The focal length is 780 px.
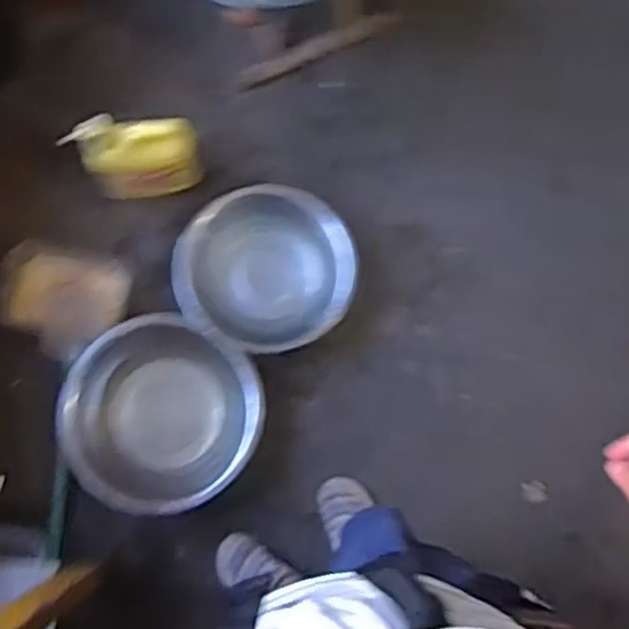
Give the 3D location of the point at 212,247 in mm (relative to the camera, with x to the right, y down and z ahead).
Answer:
(-165, -109, 1266)

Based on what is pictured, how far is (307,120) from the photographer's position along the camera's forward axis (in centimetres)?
140.7

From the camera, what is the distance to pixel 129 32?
4.604ft

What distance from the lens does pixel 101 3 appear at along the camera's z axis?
4.474 feet

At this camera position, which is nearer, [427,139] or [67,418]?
[67,418]

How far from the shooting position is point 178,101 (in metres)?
1.466

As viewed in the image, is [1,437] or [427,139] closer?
[1,437]

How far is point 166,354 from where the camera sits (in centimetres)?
130.5

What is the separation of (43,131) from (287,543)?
770 mm

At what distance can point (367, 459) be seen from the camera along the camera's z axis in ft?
4.221

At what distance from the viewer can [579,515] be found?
1.305 metres

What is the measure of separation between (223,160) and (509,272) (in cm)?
55.4

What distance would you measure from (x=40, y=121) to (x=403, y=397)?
29.25 inches

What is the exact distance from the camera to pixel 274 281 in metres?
1.271

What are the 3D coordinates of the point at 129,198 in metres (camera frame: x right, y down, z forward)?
(-0.309, -0.195, 1.306)

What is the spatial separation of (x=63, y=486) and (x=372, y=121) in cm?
81.8

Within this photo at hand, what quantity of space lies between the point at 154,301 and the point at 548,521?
0.768 metres

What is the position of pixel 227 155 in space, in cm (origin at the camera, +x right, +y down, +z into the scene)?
(-15.6, -28.6, 140.7)

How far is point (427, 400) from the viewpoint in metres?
1.320

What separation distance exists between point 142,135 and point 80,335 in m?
0.338

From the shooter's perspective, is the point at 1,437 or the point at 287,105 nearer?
the point at 1,437
